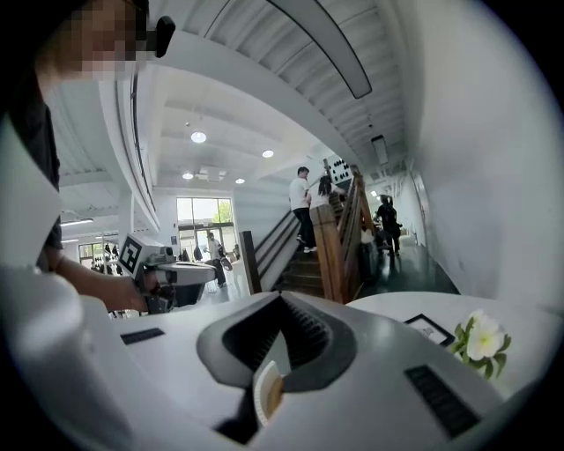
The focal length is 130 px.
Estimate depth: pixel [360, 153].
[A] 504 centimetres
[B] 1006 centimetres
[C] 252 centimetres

[C] 252 centimetres

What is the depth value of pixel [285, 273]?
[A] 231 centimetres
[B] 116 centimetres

[A] 231 centimetres

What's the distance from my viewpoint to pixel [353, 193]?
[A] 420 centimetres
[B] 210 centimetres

[B] 210 centimetres

